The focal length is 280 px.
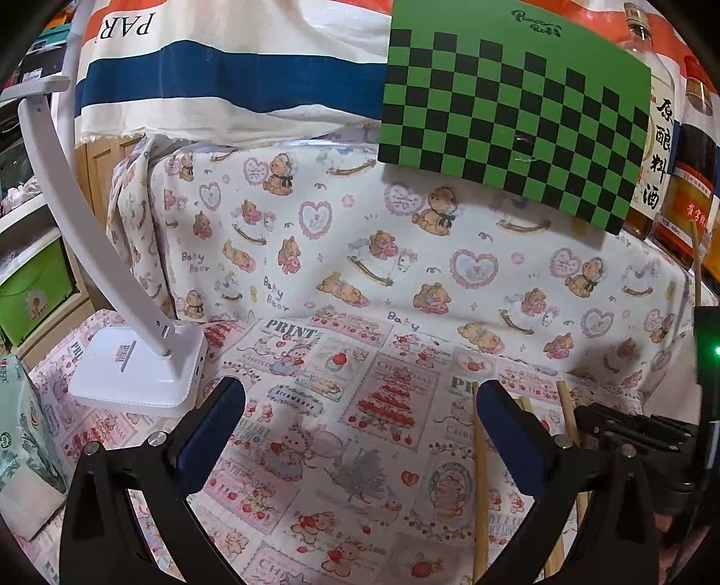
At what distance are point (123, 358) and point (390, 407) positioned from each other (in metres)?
0.211

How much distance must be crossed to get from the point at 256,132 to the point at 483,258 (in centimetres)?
21.8

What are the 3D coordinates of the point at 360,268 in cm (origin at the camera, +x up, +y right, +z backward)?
(2.6, 0.2, -22.6)

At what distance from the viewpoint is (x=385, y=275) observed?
222mm

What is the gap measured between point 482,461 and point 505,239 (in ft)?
0.495

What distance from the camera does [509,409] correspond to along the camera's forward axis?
0.264 feet

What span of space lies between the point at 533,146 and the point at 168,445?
0.212m

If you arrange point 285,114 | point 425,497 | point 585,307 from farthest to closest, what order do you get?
point 285,114, point 585,307, point 425,497

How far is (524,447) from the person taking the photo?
0.065 m

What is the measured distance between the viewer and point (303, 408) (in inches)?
6.73

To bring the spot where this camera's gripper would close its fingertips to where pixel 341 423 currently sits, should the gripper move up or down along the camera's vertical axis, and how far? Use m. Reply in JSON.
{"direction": "down", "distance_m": 0.044}

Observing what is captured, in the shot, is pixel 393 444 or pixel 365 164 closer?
pixel 393 444

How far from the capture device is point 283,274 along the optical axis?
0.808 feet

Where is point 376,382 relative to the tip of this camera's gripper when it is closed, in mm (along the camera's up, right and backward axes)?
(-25, 13, -66)

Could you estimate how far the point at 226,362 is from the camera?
210 mm

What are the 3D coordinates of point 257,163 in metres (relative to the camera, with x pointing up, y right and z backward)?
(0.117, -0.087, -0.205)

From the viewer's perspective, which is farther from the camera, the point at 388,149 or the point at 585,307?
the point at 585,307

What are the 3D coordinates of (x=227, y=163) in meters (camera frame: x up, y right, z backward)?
(0.127, -0.121, -0.213)

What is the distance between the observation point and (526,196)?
0.444 feet

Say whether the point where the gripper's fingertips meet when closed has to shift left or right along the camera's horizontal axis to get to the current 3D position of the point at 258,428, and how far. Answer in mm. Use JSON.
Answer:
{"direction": "left", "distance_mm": 63}

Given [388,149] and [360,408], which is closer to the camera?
[388,149]

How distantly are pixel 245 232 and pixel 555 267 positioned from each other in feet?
0.898

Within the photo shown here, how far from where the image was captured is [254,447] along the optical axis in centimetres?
14.3

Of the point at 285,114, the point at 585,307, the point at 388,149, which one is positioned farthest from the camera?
the point at 285,114

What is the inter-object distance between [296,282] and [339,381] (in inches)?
3.88

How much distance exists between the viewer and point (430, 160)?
0.145 meters

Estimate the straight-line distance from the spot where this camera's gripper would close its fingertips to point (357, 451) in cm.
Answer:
5.9
